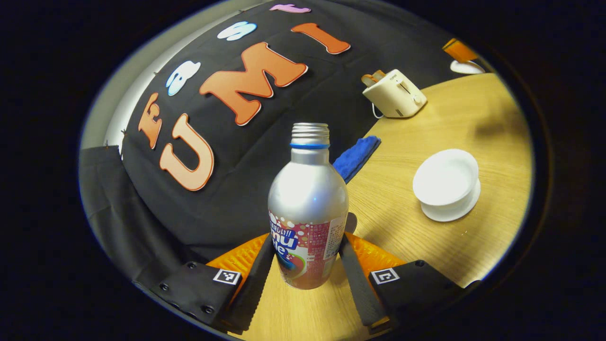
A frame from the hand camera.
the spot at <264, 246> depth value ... 4.3 inches
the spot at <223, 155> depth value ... 18.7 inches
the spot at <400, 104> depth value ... 13.4 inches
